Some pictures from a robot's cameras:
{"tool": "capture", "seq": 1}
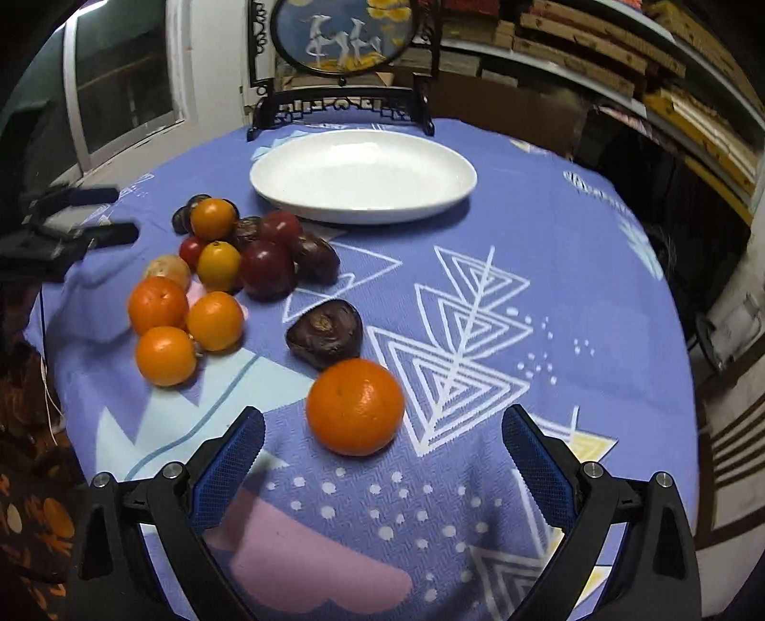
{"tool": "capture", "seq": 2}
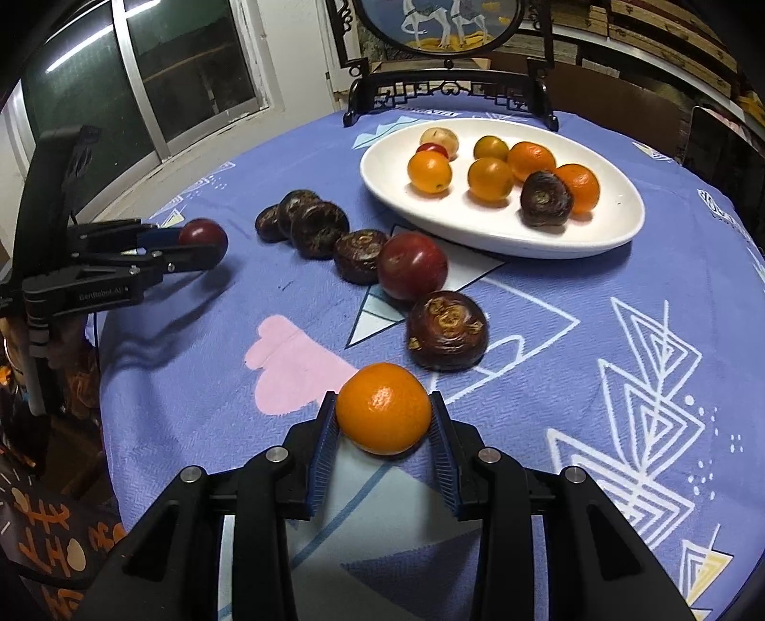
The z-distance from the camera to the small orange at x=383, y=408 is 3.8 inches.
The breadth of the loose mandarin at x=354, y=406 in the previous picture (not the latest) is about 1.6 inches.
